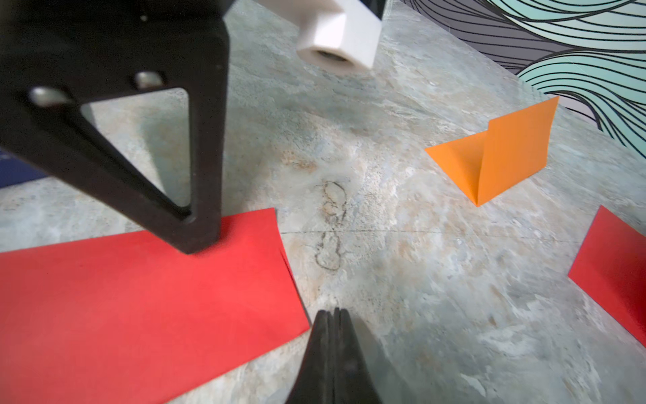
How far should you strafe to line up with the orange sheet at [503, 157]? (in millimeters)
right by 130 millimetres
Is the folded red paper at [132, 307] leftward or rightward of the gripper?
left
My camera shows the orange sheet at [503, 157]; should I move up or down in this frame to point straight at it?
up
